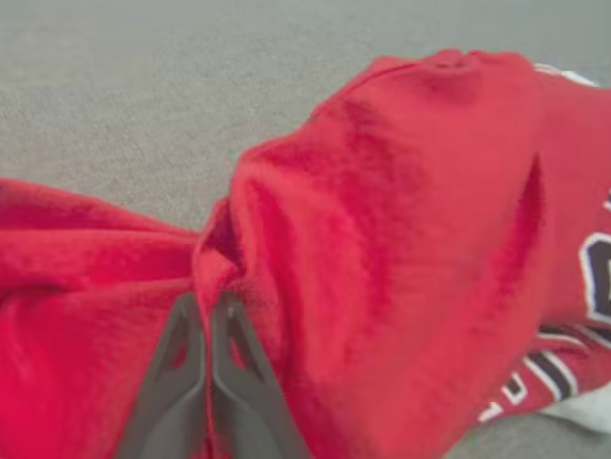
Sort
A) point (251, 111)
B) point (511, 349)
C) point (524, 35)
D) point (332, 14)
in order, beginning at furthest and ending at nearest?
point (524, 35), point (332, 14), point (251, 111), point (511, 349)

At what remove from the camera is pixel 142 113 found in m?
0.220

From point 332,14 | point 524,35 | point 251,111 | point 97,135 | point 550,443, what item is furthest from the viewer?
point 524,35

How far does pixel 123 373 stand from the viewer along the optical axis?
4.88 inches

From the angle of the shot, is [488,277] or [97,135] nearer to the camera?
[488,277]

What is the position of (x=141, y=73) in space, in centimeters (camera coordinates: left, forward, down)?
(8.4, 24.2, -8.1)

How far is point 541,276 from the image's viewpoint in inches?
4.93

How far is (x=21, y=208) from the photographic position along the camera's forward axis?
0.136 meters

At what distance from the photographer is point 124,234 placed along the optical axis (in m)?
0.140

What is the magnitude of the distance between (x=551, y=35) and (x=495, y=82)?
29.9cm

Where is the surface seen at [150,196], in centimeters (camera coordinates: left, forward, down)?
(6.2, 18.8, -1.3)

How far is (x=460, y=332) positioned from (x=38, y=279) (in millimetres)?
114

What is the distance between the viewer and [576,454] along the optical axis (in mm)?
180

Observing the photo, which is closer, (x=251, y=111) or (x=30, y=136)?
(x=30, y=136)

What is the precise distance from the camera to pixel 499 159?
4.96 inches

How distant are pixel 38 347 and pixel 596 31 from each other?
463 millimetres

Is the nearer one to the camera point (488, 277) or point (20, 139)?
point (488, 277)

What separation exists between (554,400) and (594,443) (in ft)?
0.146

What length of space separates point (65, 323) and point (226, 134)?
0.401 ft

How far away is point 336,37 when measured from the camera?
0.310 m

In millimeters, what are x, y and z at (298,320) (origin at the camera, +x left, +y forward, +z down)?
(2, 103, 19)

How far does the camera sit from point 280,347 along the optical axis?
103 millimetres

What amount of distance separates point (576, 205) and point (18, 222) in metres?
0.160
